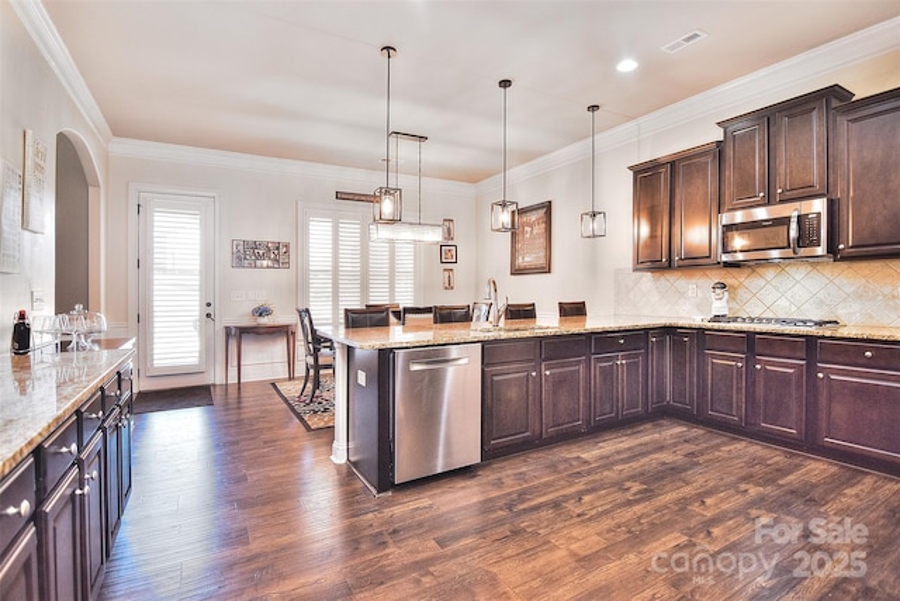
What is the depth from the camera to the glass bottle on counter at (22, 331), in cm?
235.7
